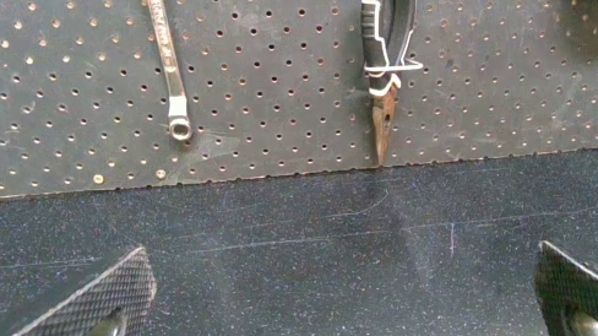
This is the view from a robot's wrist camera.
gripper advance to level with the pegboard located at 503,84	0.27 m
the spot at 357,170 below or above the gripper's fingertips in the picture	above
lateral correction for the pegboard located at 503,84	right
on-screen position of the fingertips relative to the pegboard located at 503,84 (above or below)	below
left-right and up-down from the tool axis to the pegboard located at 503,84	right 0.14 m and down 0.06 m
